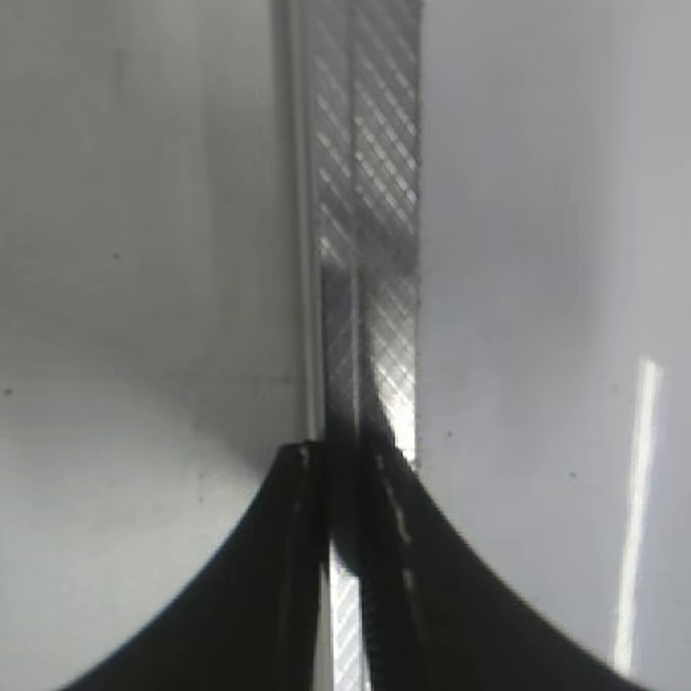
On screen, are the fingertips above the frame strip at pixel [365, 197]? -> no
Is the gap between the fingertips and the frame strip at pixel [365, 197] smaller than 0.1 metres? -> yes
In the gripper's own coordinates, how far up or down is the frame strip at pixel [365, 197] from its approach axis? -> up: 0.052 metres
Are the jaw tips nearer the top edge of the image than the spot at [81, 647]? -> yes
